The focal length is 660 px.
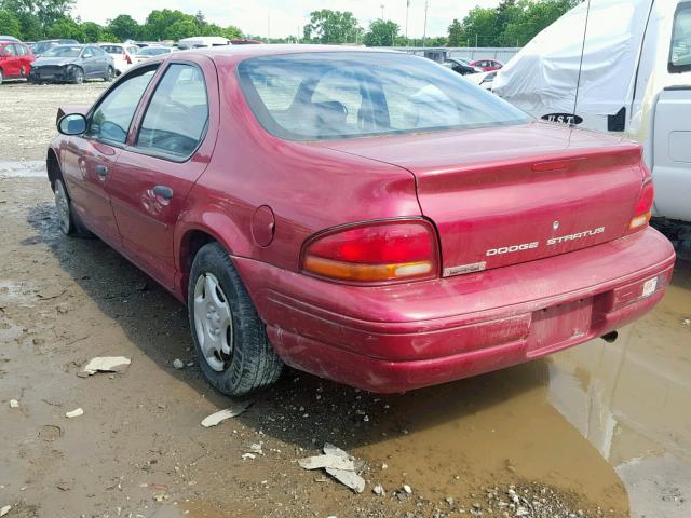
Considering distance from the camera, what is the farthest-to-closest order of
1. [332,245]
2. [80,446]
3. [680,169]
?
[680,169]
[80,446]
[332,245]

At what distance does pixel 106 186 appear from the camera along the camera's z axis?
404cm

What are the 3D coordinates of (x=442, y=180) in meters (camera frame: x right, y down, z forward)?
(0.33, -0.27, 2.28)

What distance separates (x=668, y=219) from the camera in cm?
462

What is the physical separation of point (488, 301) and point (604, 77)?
12.5 ft

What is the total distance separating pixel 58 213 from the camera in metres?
5.61

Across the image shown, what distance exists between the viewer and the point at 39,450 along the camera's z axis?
267cm

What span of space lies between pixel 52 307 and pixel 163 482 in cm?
212

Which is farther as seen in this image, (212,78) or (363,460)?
(212,78)

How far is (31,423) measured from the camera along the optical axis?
287cm

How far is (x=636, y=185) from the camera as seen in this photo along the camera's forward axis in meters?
2.78

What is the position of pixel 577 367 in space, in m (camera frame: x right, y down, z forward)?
(1.19, 0.56, 3.39)

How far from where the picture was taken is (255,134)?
2748mm

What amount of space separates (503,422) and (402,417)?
17.5 inches

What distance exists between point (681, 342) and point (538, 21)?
81.4 metres

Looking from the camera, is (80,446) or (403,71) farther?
(403,71)

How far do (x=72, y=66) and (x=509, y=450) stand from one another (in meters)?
26.3

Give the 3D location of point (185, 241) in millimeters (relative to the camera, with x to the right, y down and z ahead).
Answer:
(-774, -86, 3176)

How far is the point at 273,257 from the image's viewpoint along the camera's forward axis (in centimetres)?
247

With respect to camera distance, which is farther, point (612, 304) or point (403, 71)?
point (403, 71)

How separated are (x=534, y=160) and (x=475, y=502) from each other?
1271 millimetres

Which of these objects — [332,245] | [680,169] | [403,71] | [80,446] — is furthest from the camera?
[680,169]

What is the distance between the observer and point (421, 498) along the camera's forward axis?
7.85ft
